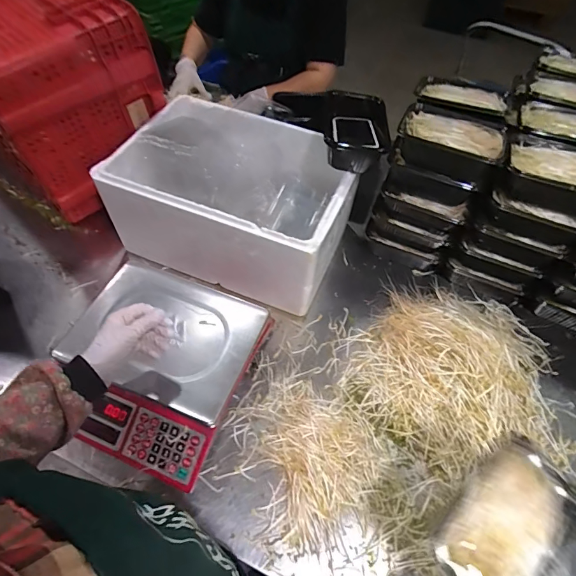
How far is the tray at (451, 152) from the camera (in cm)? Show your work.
Endpoints: (398, 124), (503, 162)
Physical span ≈ 20.9 cm
Span in the image = √((503 − 398)² + (162 − 124)²) = 112 px
Focal length ≈ 390 px
Depth = focal length × physical span / span in the image = 390 × 20.9 / 112 = 72.8 cm
